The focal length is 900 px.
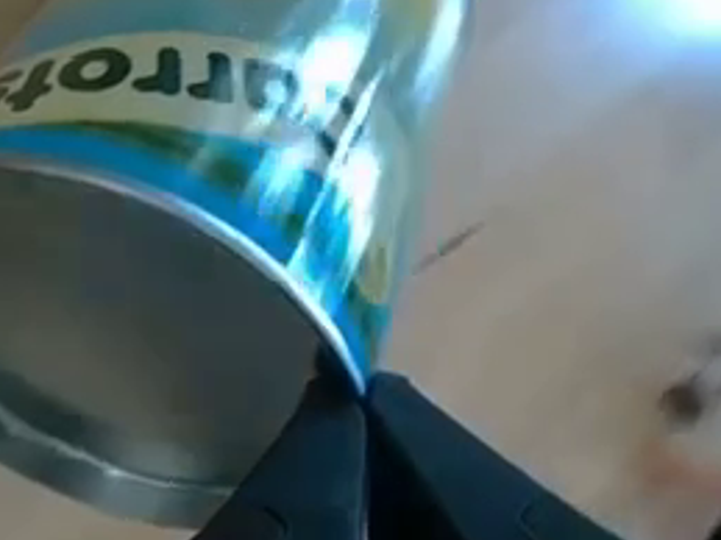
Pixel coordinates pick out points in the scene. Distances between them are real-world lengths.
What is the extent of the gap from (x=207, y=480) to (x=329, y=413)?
5.2 cm

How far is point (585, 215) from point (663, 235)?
0.058 metres

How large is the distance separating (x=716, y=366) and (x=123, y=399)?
0.303 meters

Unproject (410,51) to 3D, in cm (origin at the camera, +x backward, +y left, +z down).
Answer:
(-13.6, -0.7, -3.3)

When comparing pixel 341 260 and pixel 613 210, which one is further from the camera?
pixel 613 210

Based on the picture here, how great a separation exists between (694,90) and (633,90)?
0.044m

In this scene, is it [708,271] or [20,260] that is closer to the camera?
[20,260]

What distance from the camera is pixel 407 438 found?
8.6cm

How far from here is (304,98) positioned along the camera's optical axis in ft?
0.366

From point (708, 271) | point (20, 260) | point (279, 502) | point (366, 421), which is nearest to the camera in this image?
point (279, 502)

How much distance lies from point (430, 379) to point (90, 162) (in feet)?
0.641

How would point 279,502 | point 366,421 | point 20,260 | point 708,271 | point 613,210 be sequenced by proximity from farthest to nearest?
1. point 708,271
2. point 613,210
3. point 20,260
4. point 366,421
5. point 279,502

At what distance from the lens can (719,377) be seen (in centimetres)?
37.3

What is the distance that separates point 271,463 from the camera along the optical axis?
3.13 inches

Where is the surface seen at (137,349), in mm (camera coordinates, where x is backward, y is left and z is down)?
(-132, 33, 12)

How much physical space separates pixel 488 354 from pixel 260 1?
0.642 feet

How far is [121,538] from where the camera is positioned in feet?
0.680

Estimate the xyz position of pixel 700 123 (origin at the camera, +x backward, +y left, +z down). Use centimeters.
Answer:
(-36.3, -13.0, -5.7)

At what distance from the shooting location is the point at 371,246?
0.372 ft

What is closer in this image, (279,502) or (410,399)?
(279,502)

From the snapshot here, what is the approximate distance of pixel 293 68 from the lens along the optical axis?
113 millimetres

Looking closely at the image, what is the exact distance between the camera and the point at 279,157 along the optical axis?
104 mm

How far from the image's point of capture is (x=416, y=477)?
3.09 inches
